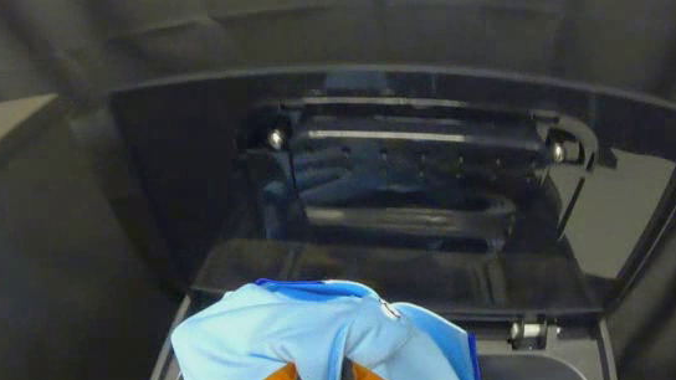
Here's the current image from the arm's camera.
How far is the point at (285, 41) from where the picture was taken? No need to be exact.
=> 66 cm.
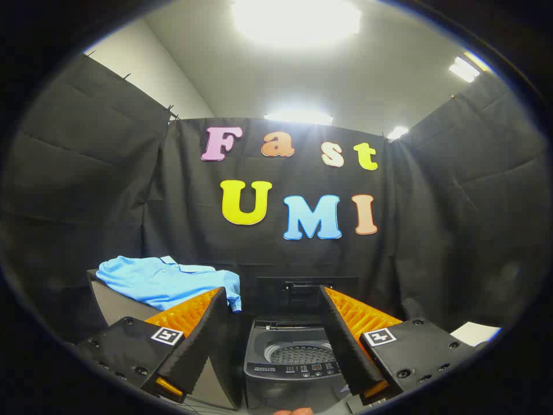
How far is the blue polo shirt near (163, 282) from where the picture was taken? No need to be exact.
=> 35 cm.
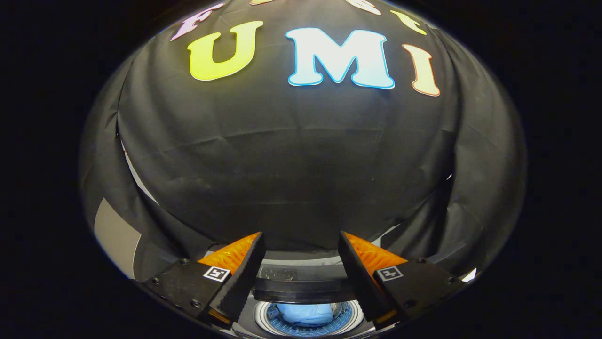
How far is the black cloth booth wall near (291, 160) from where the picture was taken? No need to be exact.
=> 57 cm.
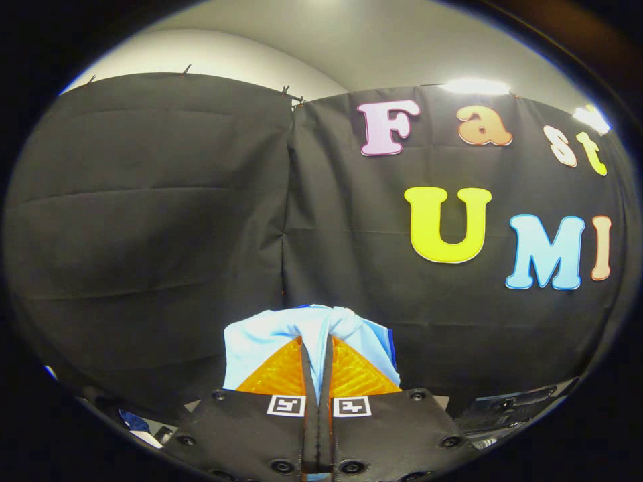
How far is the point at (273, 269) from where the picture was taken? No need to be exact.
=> 86 cm.
